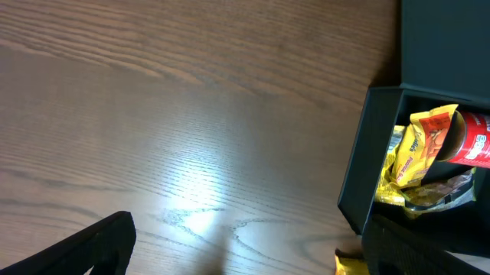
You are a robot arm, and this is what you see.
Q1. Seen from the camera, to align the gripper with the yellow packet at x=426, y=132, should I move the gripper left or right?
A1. right

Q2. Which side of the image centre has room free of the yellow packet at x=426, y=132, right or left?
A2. left

